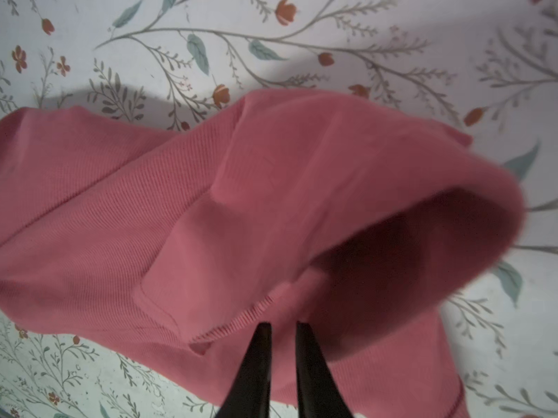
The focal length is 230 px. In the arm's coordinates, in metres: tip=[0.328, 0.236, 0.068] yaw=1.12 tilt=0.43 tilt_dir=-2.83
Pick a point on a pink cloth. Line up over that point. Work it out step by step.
Pink cloth: at (141, 260)
Spot straight below the gripper: (308, 276)
Error right in the image ≈ -0.098 m
Error up in the image ≈ 0.010 m
Image right, in the arm's axes = (cos(yaw), sin(yaw)) = (cos(1.12), sin(1.12)) = (0.436, 0.900)
Image up, in the arm's axes = (-sin(yaw), cos(yaw)) = (-0.900, 0.436)
Move = error right × image right + error up × image up = -0.098 × (0.436, 0.900) + 0.010 × (-0.900, 0.436) = (-0.052, -0.084) m
Goal = tip + move = (0.328, 0.236) + (-0.052, -0.084) = (0.276, 0.152) m
Length of the move = √((-0.052)² + (-0.084)²) = 0.099 m
Lined up to begin with (within 0.02 m)? 0.099 ≥ 0.02, so no
